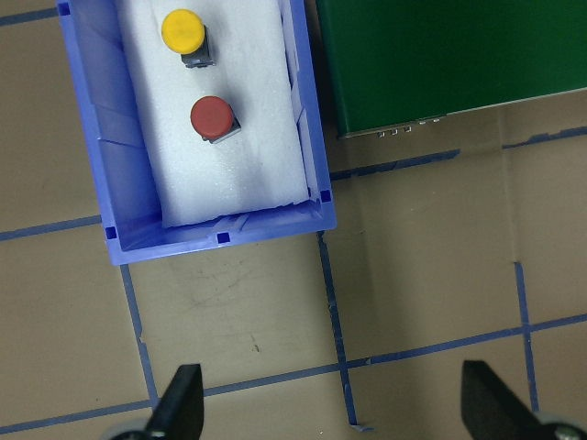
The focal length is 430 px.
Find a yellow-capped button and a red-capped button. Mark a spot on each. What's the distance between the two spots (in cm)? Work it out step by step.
Yellow-capped button: pixel (182, 31), depth ≈ 38.3 cm
Red-capped button: pixel (211, 116), depth ≈ 39.2 cm
Difference in the image plane ≈ 7.8 cm
Depth difference = 39.2 - 38.3 = 0.9 cm
Straight-line distance = √(difference in the image plane² + depth difference²) = √(7.8² + 0.9²) = 7.9 cm
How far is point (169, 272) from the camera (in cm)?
51.5
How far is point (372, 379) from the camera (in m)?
0.544
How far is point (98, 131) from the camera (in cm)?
36.3
